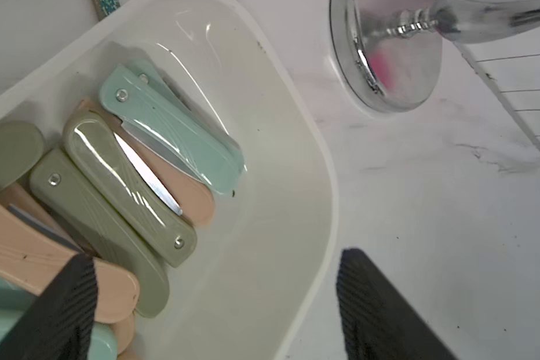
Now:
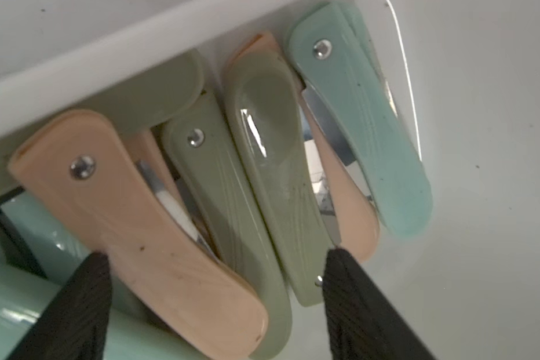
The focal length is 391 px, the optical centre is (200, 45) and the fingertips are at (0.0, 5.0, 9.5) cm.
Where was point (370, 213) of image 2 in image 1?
[204, 190]
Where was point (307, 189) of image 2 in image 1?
[148, 190]
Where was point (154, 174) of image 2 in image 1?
[28, 212]
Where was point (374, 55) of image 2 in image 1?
[169, 85]
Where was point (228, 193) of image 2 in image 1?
[91, 210]
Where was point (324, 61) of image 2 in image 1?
[125, 101]
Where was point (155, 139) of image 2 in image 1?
[25, 190]
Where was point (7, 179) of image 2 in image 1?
out of view
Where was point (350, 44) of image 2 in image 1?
[137, 85]
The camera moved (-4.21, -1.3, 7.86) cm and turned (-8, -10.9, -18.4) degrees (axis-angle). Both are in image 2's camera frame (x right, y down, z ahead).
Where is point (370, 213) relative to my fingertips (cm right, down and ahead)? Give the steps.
In image 1: (204, 190)
Lens distortion: small
Without the rotation = (204, 190) rotated by (8, 10.9, 18.4) degrees = (240, 138)
Parallax in x = 240 - 370 = -130 px
Pixels from centre = 240 - 200 = 40 px
Depth = (focal length × move right - pixels from centre × move ahead) / parallax = (391 × (-4.21) - 40 × 7.86) / (-130) = (-1646.11 - 314.4) / (-130) = -1960.51 / (-130) = 15.1 cm
Right of the camera ≈ 6.5 cm
Down from the camera ≈ 6.1 cm
Offset = (right, down, depth) - fingertips = (6.5, 6.1, 15.1) - (0.0, 5.0, 9.5) = (6.5, 1.1, 5.6) cm
If I closed now, would that point be between the fingertips? no
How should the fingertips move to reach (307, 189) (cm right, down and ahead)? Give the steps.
In image 1: (148, 190)
Lens distortion: small
Without the rotation = (148, 190) rotated by (8, 10.9, 18.4) degrees = (190, 119)
Parallax in x = 190 - 307 = -117 px
Pixels from centre = 190 - 200 = -10 px
Depth = (focal length × move right - pixels from centre × move ahead) / parallax = (391 × (-4.21) - (-10) × 7.86) / (-117) = (-1646.11 - (-78.6)) / (-117) = -1567.51 / (-117) = 13.4 cm
Right of the camera ≈ 3.6 cm
Down from the camera ≈ 4.6 cm
Offset = (right, down, depth) - fingertips = (3.6, 4.6, 13.4) - (0.0, 5.0, 9.5) = (3.6, -0.4, 3.9) cm
If I closed now, would that point be between the fingertips? no
